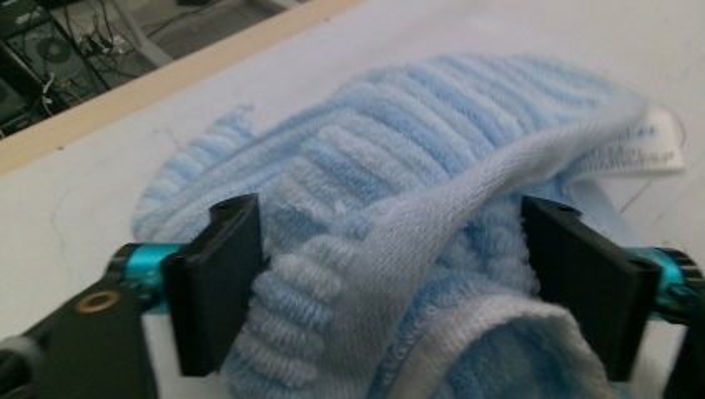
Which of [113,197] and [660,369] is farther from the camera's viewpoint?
[113,197]

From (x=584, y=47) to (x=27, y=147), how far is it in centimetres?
35.7

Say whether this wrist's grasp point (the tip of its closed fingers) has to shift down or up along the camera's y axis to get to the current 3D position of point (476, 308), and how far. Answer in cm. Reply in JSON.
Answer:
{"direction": "down", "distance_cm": 1.7}

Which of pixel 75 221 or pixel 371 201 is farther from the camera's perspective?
pixel 75 221

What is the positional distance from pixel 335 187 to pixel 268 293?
34mm

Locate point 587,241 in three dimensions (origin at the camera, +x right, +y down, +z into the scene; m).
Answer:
(0.048, 0.009, 0.073)

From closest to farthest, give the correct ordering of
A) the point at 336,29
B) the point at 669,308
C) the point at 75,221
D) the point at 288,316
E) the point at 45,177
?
the point at 669,308 < the point at 288,316 < the point at 75,221 < the point at 45,177 < the point at 336,29

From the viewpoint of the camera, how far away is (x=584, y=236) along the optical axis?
0.075 metres

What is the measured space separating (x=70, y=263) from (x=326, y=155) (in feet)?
0.464

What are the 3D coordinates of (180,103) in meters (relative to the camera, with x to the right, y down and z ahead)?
(-0.110, -0.061, 0.231)

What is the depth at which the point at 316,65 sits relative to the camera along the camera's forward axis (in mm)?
240

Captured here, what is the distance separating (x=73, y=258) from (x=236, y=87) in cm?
13.4

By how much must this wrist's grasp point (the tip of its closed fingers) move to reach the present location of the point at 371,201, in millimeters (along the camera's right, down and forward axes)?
(-5, -6, -14)

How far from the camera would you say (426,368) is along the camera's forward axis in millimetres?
77

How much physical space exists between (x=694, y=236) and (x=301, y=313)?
157 millimetres

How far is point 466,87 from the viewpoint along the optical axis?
136mm

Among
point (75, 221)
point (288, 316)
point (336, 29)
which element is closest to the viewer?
point (288, 316)

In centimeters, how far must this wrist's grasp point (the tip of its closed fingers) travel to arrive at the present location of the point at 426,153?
2.4

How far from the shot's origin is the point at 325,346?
0.274 feet

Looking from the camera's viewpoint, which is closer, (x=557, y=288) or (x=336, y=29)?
(x=557, y=288)

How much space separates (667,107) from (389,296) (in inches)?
7.84

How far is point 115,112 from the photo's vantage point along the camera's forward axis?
241 millimetres

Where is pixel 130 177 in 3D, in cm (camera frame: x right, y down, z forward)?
(-12.0, -1.2, 19.5)

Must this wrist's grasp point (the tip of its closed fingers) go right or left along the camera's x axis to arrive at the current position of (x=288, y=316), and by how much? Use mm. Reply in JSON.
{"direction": "left", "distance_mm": 26}

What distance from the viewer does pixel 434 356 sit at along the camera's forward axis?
7.6cm

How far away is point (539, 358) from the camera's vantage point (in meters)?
0.079

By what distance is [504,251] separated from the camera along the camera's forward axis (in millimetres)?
91
